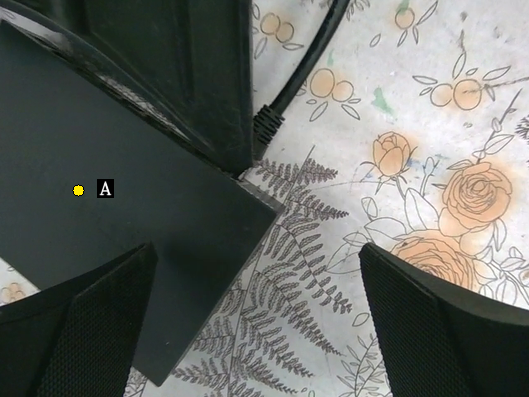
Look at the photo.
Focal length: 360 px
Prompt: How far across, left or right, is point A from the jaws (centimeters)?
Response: 8.4 centimetres to the left.

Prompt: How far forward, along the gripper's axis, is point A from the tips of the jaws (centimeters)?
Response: 2.7 centimetres.

